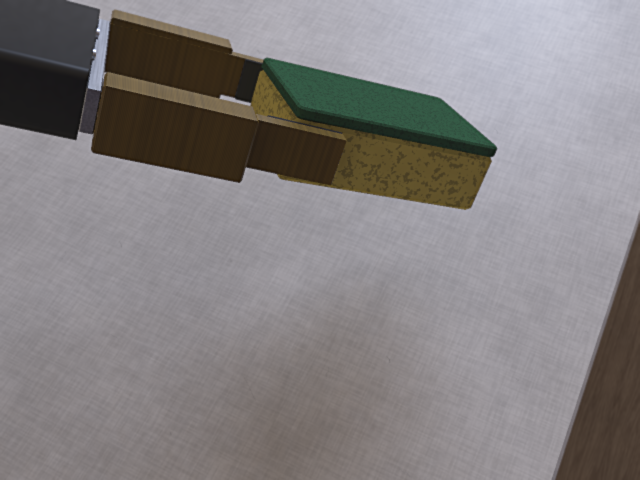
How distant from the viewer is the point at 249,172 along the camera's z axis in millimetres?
525

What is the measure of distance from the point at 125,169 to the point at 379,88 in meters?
0.203

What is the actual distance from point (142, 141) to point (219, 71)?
11.3cm

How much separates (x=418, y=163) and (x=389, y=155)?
17 mm

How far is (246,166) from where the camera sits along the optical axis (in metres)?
0.343

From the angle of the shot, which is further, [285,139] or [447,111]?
[447,111]

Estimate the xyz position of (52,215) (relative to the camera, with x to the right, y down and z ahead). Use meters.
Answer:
(-0.178, -0.016, 0.512)

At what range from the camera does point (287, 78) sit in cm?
37.9

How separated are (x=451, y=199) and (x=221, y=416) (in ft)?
0.580

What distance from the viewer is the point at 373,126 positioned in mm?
361

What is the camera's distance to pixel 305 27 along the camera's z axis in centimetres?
59.6

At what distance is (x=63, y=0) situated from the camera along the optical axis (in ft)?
1.267

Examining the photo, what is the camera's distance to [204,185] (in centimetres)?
52.1

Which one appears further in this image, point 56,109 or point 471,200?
point 471,200

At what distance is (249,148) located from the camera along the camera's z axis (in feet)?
1.074

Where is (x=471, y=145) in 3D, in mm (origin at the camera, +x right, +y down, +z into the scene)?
(75, -47, 383)

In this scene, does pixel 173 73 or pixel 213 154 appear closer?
pixel 213 154

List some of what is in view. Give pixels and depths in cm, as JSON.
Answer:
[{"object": "sponge", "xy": [381, 134], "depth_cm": 36.5}]
